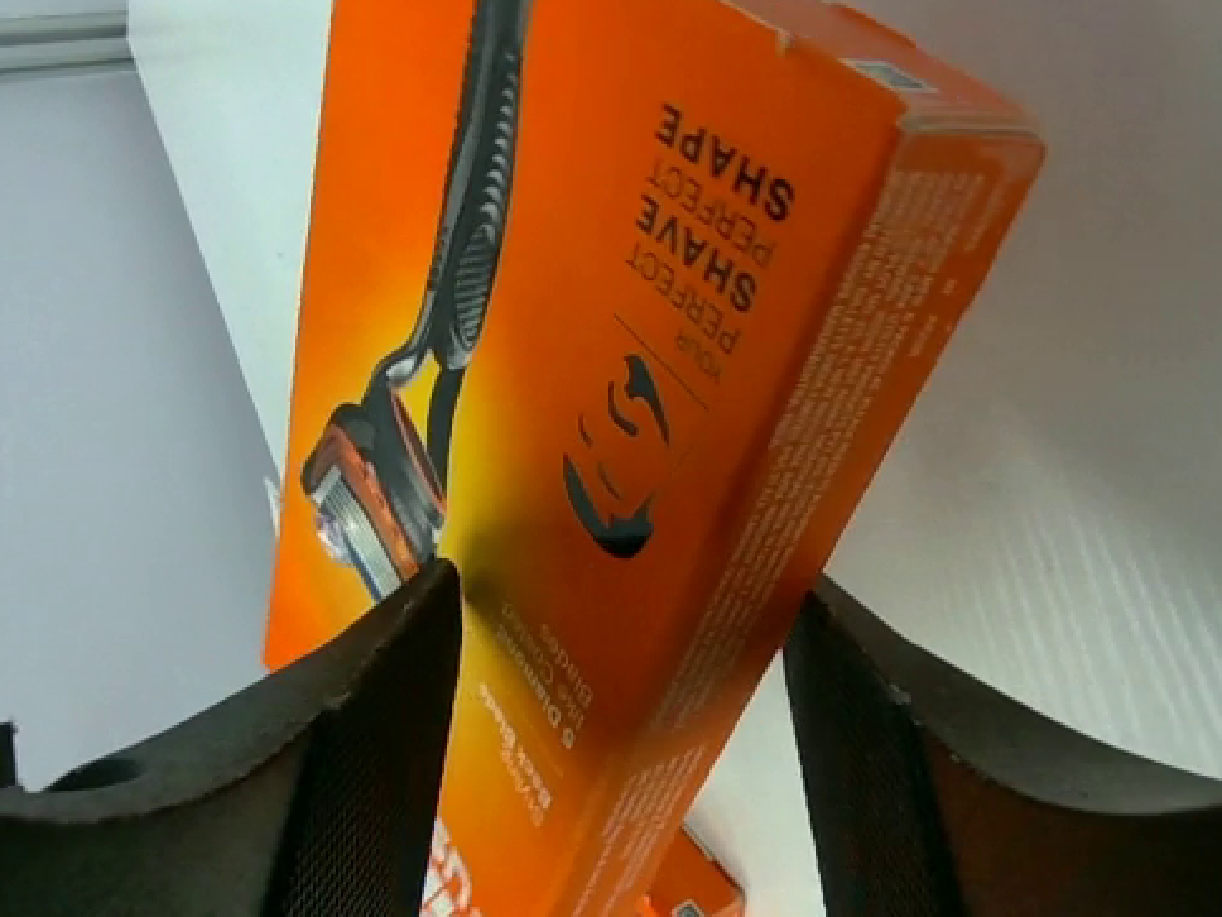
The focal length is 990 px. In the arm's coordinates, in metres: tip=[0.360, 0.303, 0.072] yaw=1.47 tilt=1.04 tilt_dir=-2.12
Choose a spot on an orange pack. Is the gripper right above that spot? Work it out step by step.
Orange pack: at (660, 228)
Spot straight below the gripper: (616, 581)
Offset right in the image ≈ 0.022 m
Offset up in the image ≈ 0.061 m
Image right, in the arm's axes = (cos(yaw), sin(yaw)) = (cos(1.47), sin(1.47)) = (0.101, 0.995)
Image up, in the arm's axes = (-sin(yaw), cos(yaw)) = (-0.995, 0.101)
Move = offset right * image right + offset up * image up = 0.022 * (0.101, 0.995) + 0.061 * (-0.995, 0.101) = (-0.058, 0.028) m
Goal = tip + move = (0.360, 0.303) + (-0.058, 0.028) = (0.302, 0.331) m
Length of the move = sqrt((-0.058)^2 + 0.028^2) = 0.064 m
Lined up (within 0.02 m)? 0.064 >= 0.02, so no
